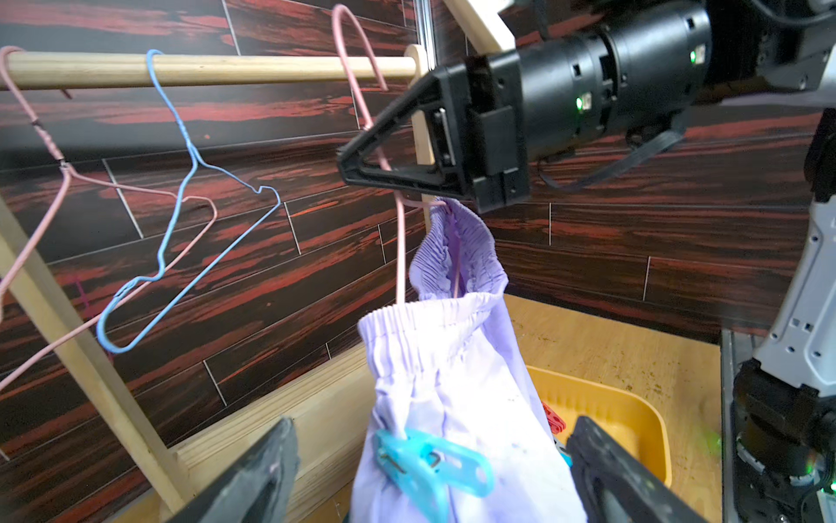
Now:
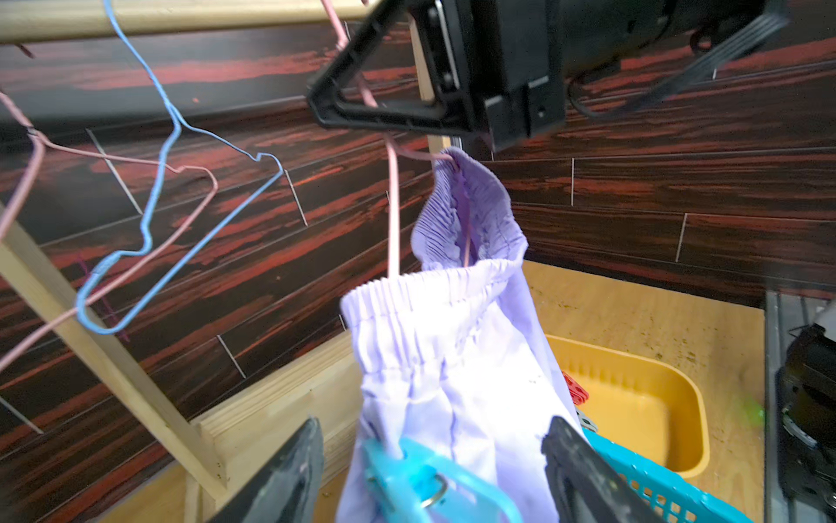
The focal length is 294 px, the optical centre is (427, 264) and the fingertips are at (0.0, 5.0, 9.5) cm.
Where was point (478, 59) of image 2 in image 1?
[469, 147]
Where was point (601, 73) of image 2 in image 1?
[561, 156]
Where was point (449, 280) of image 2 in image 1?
[443, 308]
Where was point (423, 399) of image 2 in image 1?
[422, 400]
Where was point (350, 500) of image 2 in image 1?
[364, 476]
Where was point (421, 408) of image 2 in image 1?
[420, 406]
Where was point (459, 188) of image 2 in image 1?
[450, 228]
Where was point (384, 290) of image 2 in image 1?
[394, 313]
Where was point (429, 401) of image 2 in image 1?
[426, 402]
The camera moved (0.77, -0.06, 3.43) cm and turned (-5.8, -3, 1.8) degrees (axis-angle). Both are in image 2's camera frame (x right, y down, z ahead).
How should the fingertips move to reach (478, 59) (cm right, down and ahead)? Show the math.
Same point in image 1: (469, 147)
Lens distortion: small
Without the rotation = (469, 147) rotated by (5.8, 3, -1.8) degrees = (483, 108)
Parallax in y = 108 - 59 = 49 px
Pixels from centre = 108 - 264 = -156 px
Depth = (focal length · move down - pixels from centre · move ahead) / parallax = (294 · (-0.06) - (-156) · 3.43) / 49 = (-17.64 - (-535.08)) / 49 = 517.44 / 49 = 10.6 cm
Right of the camera ≈ 1.8 cm
Down from the camera ≈ -7.0 cm
Offset = (right, down, depth) - fingertips = (1.8, -7.0, 10.6) - (0.0, 5.0, 9.5) = (1.8, -12.0, 1.1) cm
Between the fingers? no
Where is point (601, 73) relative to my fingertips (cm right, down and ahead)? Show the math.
Same point in image 1: (561, 156)
Lens distortion: small
Without the rotation = (561, 156) rotated by (5.8, 3, -1.8) degrees = (583, 113)
Parallax in y = 113 - 73 = 40 px
Pixels from centre = 113 - 264 = -151 px
Depth = (focal length · move down - pixels from centre · move ahead) / parallax = (294 · (-0.06) - (-151) · 3.43) / 40 = (-17.64 - (-517.93)) / 40 = 500.29 / 40 = 12.5 cm
Right of the camera ≈ 7.4 cm
Down from the camera ≈ -7.6 cm
Offset = (right, down, depth) - fingertips = (7.4, -7.6, 12.5) - (0.0, 5.0, 9.5) = (7.4, -12.6, 3.0) cm
Between the fingers? no
